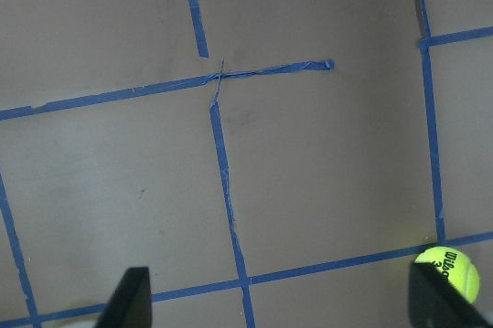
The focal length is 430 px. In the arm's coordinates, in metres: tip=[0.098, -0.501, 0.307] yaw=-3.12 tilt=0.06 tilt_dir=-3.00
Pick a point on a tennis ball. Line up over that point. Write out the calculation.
Tennis ball: pixel (449, 260)
Spot straight below the gripper: (242, 146)
Offset right in the picture ≈ 0.216 m
Offset up in the picture ≈ -0.124 m
Picture right, in the arm's axes = (cos(yaw), sin(yaw)) = (cos(-3.12), sin(-3.12)) = (-1.000, -0.022)
Picture up, in the arm's axes = (-sin(yaw), cos(yaw)) = (0.022, -1.000)
Move = offset right × picture right + offset up × picture up = 0.216 × (-1.000, -0.022) + (-0.124) × (0.022, -1.000) = (-0.219, 0.119) m
Target = tip + move = (0.098, -0.501) + (-0.219, 0.119) = (-0.121, -0.382) m
Distance to move = √((-0.219)² + 0.119²) = 0.249 m
Lined up before moving (within 0.02 m)? 0.249 ≥ 0.02, so no
